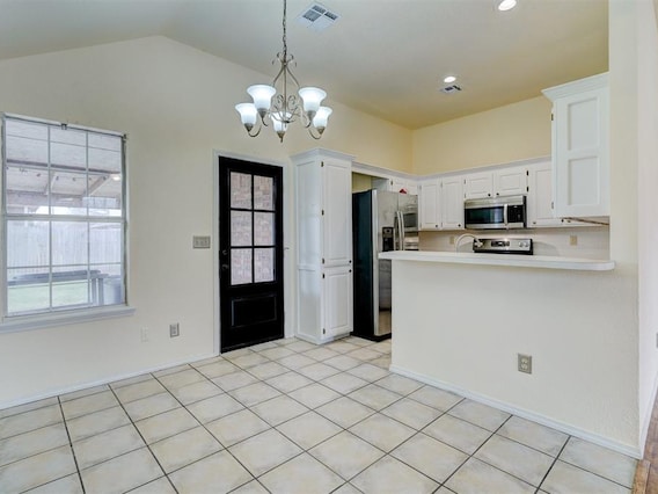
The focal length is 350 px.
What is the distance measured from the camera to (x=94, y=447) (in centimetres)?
209

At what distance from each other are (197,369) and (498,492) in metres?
2.65

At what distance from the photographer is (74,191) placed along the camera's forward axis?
9.69 feet

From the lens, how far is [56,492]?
1.71 metres

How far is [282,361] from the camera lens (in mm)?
3536

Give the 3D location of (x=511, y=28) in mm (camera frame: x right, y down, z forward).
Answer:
(1651, -1979, 3201)

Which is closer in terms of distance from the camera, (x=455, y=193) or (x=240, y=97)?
(x=240, y=97)

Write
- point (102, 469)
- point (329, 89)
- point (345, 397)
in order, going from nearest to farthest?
point (102, 469)
point (345, 397)
point (329, 89)

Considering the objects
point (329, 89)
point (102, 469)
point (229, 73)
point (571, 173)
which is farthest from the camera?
point (329, 89)

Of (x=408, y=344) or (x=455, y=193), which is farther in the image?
(x=455, y=193)

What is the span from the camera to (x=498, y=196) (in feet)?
15.9

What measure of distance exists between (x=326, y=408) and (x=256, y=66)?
360 cm

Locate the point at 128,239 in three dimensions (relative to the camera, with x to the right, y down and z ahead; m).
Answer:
(-1.83, -0.07, 3.16)

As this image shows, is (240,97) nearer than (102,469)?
No

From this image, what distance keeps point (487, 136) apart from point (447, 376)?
4.00m

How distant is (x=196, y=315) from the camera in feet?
11.8

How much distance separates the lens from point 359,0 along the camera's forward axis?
2789 mm

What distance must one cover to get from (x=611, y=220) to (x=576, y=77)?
3.13 m

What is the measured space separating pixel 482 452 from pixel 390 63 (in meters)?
3.69

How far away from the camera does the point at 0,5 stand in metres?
1.98

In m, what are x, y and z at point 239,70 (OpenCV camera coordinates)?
(-1.02, -1.99, 3.94)

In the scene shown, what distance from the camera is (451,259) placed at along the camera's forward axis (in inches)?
103

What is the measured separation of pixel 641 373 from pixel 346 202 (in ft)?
10.2
